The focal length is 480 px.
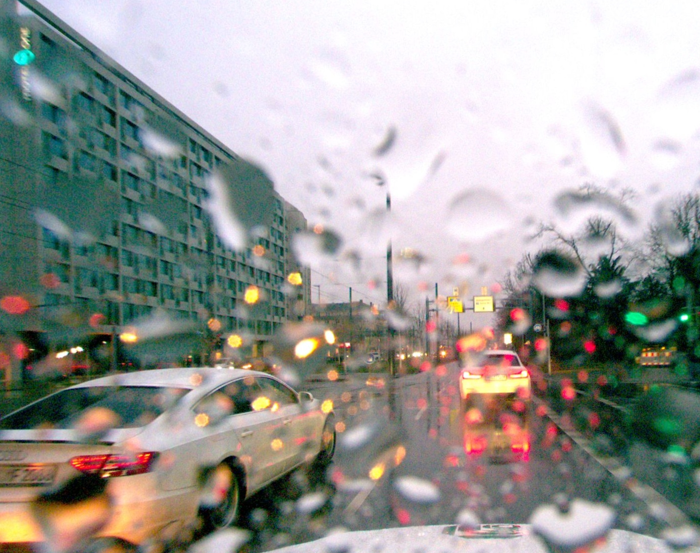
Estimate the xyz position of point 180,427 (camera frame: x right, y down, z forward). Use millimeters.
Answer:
(-1205, 1124, 3901)

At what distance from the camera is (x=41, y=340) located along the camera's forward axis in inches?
2053

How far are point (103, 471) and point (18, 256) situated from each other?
5341 centimetres

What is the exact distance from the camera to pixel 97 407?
3.47 meters

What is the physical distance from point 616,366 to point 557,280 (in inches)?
477

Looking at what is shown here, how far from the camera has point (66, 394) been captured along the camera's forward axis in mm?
3659

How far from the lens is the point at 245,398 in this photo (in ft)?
16.0

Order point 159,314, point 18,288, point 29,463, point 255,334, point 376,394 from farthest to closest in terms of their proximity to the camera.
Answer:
point 255,334
point 159,314
point 18,288
point 376,394
point 29,463

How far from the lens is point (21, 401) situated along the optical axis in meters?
3.41

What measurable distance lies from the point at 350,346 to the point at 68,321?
35063mm

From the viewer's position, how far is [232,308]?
7881 cm

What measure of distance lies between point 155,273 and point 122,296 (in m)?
5.99

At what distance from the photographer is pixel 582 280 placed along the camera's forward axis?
41.9m

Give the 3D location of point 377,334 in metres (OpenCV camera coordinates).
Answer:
(1.63, 3.11, 26.86)

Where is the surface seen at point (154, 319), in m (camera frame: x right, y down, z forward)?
(-21.34, 5.33, 62.80)

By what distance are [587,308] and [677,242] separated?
590 inches

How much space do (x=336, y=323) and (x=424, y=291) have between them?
68.9 feet

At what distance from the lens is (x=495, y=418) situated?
10.6 m

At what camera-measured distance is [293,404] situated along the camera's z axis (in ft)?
19.1

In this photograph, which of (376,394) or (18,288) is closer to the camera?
(376,394)

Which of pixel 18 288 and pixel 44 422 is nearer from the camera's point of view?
pixel 44 422

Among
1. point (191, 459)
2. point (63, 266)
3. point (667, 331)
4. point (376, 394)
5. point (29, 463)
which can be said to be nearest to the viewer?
point (29, 463)
